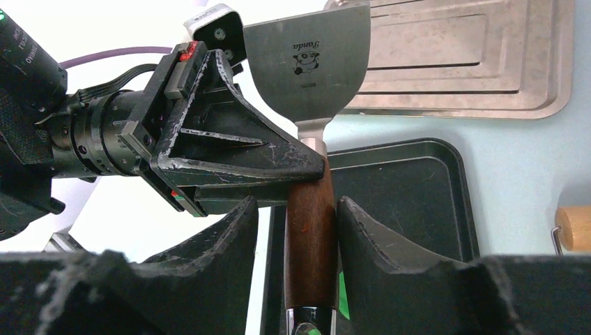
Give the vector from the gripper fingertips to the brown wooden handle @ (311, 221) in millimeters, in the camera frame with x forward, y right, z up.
(-13, 7, -6)

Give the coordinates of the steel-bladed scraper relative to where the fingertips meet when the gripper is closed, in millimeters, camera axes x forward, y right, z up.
(50, 7, 97)

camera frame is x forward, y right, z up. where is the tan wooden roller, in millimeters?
(259, 240, -42)

